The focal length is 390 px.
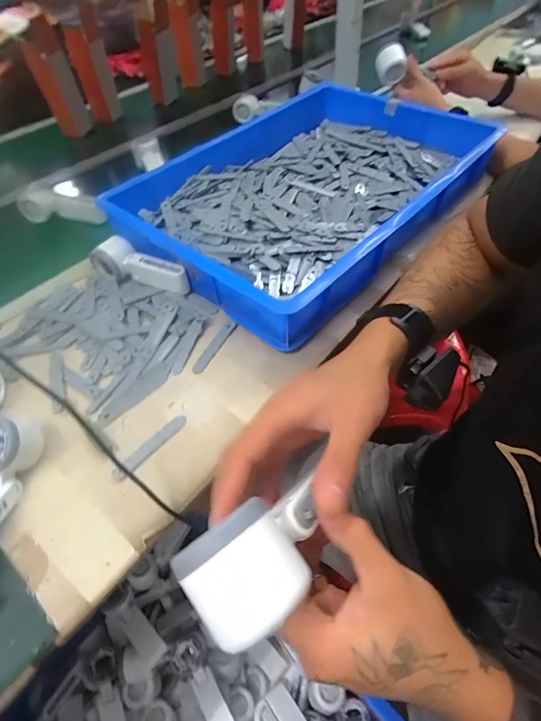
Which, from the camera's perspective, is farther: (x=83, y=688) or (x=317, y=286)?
(x=83, y=688)

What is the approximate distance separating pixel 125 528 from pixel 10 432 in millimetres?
148

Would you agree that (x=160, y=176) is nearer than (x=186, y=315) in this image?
No

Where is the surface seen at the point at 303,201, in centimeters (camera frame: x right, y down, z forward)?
(5.6, -27.2, 66.4)

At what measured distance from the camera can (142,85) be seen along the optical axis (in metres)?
1.235

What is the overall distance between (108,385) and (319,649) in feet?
1.227

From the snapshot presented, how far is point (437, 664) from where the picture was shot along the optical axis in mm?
219

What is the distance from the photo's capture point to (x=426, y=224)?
0.648m

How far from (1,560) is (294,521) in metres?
0.312

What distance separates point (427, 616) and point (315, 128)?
0.898 m

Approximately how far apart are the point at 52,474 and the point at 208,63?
1476 millimetres

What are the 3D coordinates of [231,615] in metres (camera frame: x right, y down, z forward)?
(-0.019, 0.121, 0.184)

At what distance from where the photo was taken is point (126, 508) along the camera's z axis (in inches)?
15.42

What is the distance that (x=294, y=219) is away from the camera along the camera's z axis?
61.8 centimetres

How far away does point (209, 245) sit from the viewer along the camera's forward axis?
0.550 meters

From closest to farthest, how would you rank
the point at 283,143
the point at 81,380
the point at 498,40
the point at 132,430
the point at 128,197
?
1. the point at 132,430
2. the point at 81,380
3. the point at 128,197
4. the point at 283,143
5. the point at 498,40

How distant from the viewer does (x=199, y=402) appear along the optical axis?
18.16 inches

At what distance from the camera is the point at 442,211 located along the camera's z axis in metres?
0.661

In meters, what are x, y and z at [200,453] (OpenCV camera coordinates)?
(-0.075, 0.101, 0.421)

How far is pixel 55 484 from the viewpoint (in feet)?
1.348

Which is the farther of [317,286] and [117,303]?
[117,303]

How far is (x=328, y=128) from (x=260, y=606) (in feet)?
2.980

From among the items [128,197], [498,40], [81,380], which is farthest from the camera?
[498,40]
